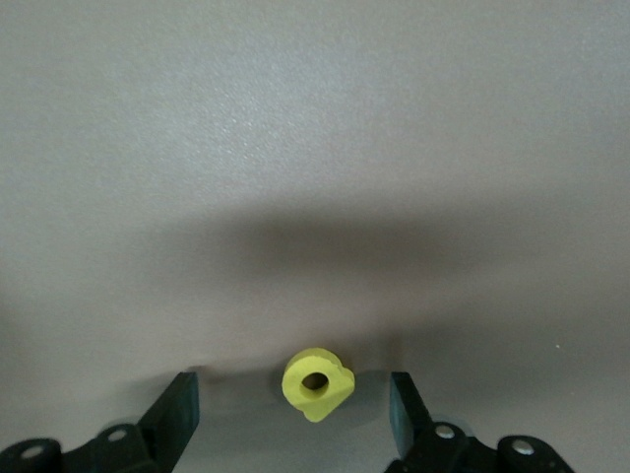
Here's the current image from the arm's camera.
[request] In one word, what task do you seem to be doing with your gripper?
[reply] Grasping
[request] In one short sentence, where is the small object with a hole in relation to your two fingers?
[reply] The small yellow object is on the plain surface, between the two black gripper fingers.
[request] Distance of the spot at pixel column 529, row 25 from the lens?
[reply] about 13.3cm
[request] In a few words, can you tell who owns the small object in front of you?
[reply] Can't tell from the photo.
